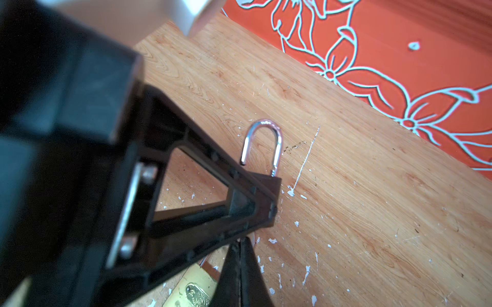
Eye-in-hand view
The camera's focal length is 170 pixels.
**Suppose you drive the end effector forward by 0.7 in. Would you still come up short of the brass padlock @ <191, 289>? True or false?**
true

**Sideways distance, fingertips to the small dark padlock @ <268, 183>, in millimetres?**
Roughly 18 mm right.

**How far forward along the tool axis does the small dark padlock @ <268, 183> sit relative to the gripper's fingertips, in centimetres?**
1.8 cm along the approach axis.

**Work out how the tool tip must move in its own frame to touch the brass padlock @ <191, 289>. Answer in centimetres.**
It's 4.8 cm left, 11.4 cm down and 3.5 cm forward in the gripper's frame.

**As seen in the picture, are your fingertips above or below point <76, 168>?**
In the picture, the fingertips are below point <76, 168>.

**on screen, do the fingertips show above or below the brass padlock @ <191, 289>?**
In the frame, the fingertips are above the brass padlock @ <191, 289>.

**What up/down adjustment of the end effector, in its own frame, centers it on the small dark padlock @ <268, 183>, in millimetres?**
You'd move 26 mm up.

